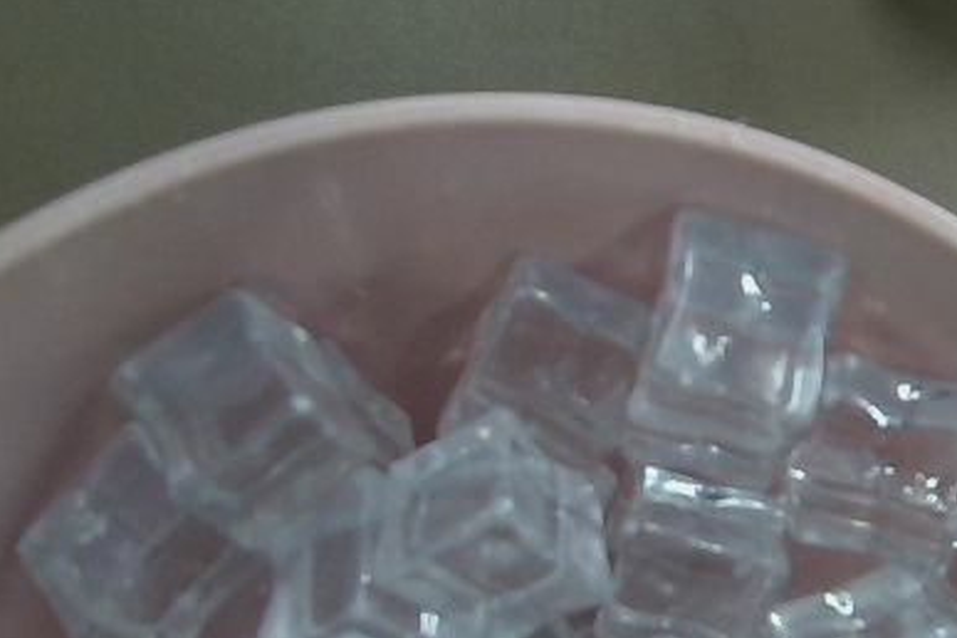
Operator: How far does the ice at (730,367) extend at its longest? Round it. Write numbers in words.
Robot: three centimetres
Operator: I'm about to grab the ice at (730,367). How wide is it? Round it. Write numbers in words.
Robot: two centimetres
